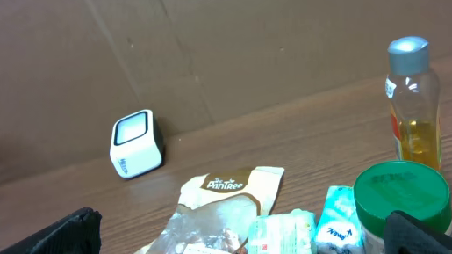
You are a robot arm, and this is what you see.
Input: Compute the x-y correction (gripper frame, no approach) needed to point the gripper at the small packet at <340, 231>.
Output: The alignment correction needed for the small packet at <340, 231> in the end effector's frame is 8.4 centimeters to the right and 13.3 centimeters down.
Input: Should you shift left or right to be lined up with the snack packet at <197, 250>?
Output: I'd say left.
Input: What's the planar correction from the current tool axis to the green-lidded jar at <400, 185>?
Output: Shift 11.4 centimeters to the right and 6.3 centimeters down.
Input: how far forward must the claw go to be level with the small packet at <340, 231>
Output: Approx. 12.5 centimeters.
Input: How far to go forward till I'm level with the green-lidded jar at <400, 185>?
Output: Roughly 10.3 centimeters ahead of the tips.
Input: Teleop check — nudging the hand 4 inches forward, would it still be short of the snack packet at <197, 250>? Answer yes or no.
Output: yes
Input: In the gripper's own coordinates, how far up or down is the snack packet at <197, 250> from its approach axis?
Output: The gripper's vertical error to the snack packet at <197, 250>, expressed in its own frame, is 17.1 centimeters down.
